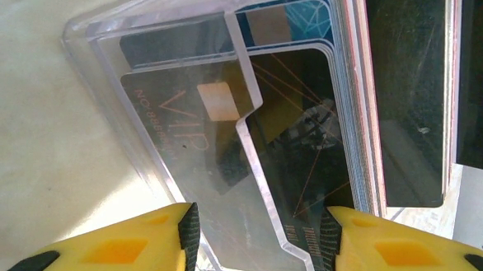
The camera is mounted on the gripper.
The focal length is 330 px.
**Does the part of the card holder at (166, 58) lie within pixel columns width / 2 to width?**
No

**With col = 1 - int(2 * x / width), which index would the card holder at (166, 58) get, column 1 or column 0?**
Column 1

